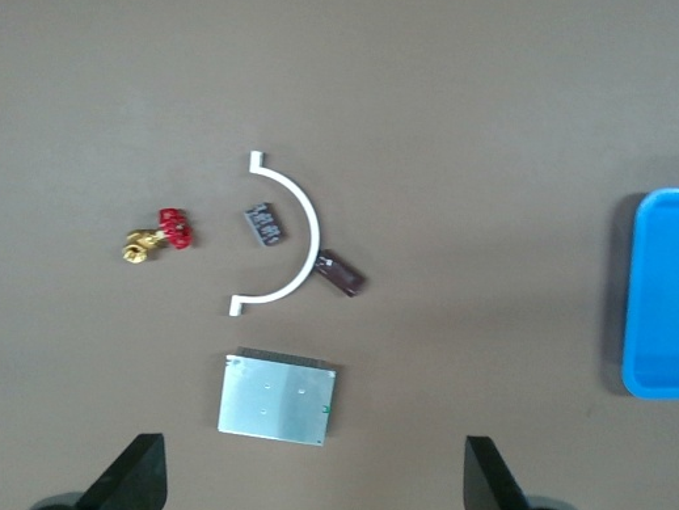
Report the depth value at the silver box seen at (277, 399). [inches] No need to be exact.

24

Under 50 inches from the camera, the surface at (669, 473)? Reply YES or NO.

YES.

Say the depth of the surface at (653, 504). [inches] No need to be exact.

27

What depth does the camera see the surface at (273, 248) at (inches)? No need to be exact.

25

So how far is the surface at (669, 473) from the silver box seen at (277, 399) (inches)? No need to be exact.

21

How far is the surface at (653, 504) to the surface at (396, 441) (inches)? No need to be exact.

15

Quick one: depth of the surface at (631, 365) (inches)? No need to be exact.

24

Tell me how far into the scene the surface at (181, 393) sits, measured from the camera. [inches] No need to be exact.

25

